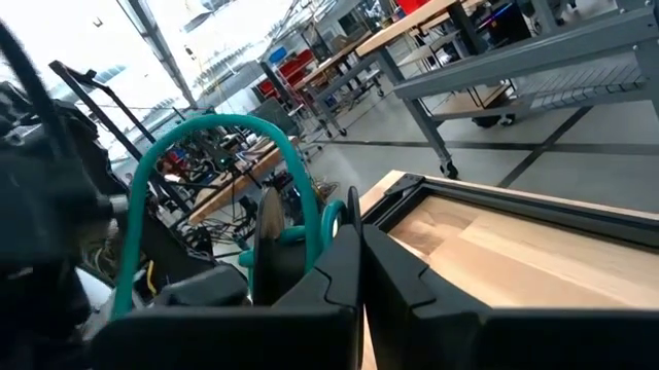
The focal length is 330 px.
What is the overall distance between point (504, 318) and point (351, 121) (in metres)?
5.184

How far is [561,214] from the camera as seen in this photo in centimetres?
34.3

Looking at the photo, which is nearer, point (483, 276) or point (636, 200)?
point (483, 276)

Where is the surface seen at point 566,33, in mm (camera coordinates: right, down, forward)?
(717, -447, 985)

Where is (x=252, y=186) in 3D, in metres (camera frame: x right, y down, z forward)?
(-0.446, 0.027, 1.969)

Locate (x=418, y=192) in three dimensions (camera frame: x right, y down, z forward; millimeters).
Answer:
(152, 18, 558)

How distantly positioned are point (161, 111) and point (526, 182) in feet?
14.085

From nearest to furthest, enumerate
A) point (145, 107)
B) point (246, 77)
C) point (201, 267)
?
point (201, 267) < point (145, 107) < point (246, 77)

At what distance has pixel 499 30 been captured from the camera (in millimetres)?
2732

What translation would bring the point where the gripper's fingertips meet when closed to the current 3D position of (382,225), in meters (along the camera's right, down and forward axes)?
(0.079, 0.053, 0.436)

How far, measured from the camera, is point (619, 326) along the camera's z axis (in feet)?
0.111

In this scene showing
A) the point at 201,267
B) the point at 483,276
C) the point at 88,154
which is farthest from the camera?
the point at 201,267

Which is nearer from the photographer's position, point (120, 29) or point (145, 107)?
point (120, 29)

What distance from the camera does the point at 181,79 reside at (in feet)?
14.721

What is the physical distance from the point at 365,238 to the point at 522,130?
7.727 feet

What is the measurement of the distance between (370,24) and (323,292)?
5574 mm

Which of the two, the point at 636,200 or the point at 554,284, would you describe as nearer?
the point at 554,284

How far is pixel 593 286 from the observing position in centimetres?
27.8

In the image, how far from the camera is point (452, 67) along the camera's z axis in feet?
4.944

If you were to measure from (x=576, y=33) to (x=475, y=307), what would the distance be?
4.017ft

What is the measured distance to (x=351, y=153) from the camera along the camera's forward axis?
3.932 metres

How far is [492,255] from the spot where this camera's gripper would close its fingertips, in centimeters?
32.2

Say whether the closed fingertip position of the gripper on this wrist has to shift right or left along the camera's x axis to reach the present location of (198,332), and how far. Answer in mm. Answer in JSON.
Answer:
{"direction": "left", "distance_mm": 24}

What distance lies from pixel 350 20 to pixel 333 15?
27.9cm

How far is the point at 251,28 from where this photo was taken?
4.861 m

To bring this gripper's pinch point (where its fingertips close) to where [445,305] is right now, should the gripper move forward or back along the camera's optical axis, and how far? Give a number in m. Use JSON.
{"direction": "back", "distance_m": 0.052}

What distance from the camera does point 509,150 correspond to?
1.970m
